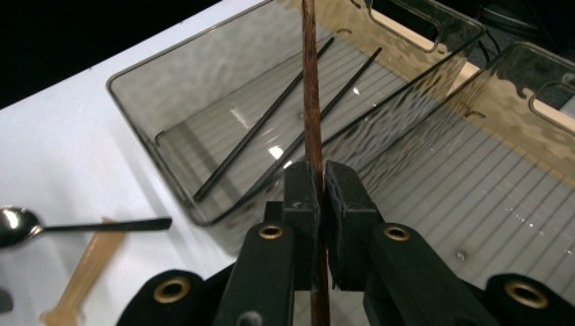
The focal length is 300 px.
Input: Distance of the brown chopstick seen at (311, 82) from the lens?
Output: Approx. 11.3 centimeters.
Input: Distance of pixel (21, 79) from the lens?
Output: Approx. 36.3 centimeters.
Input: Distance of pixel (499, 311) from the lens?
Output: Approx. 5.2 centimeters.
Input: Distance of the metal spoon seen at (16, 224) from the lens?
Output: Approx. 24.5 centimeters.
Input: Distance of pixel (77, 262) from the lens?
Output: Approx. 23.3 centimeters.
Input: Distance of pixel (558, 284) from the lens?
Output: Approx. 19.8 centimeters.
